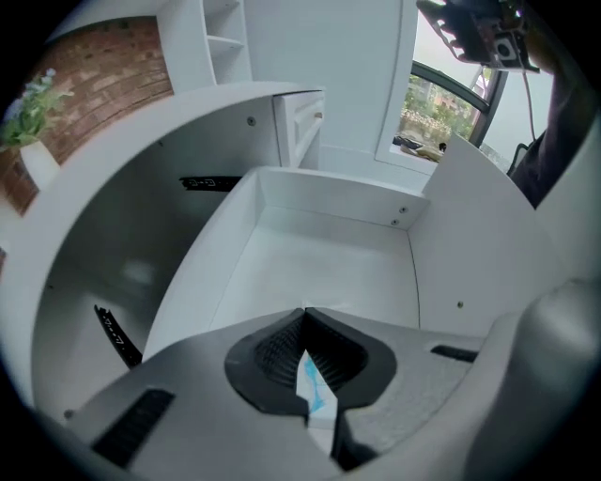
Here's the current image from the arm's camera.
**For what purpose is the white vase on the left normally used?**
Holding flowers or plants

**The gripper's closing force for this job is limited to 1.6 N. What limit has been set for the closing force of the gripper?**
1.6 N

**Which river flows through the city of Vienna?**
The Danube flows through the city of Vienna.

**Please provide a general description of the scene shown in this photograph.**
The photograph is a wide-angle view from a gripper positioned above white furniture with an open, empty compartment. A brick-patterned surface and a plant in a white vase appear on the left, while a window with greenery outside is visible toward the upper right. Part of a person's arm and a dark device with a cable can also be seen on the right.

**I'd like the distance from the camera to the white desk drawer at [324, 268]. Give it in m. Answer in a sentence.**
The z-distance from the camera to the white desk drawer at [324, 268] is 0.216 m.

